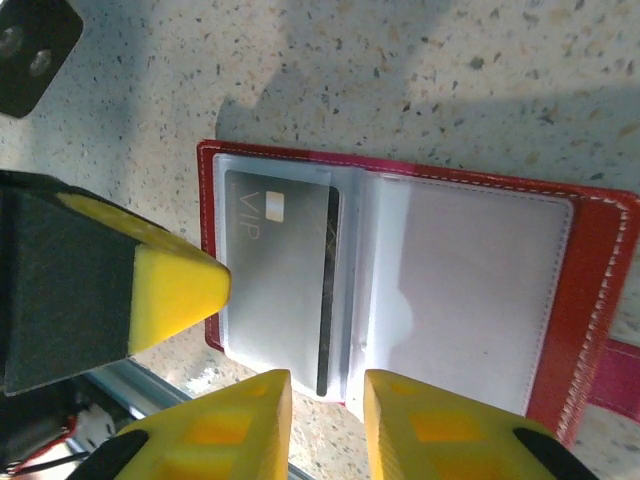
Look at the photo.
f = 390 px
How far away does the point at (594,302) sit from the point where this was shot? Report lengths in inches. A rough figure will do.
4 in

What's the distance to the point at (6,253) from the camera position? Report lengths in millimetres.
107 mm

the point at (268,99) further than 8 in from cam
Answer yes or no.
No

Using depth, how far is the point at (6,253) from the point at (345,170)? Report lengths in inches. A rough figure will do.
4 in

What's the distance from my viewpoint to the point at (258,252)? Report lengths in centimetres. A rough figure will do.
16 cm

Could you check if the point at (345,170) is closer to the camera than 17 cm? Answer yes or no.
Yes

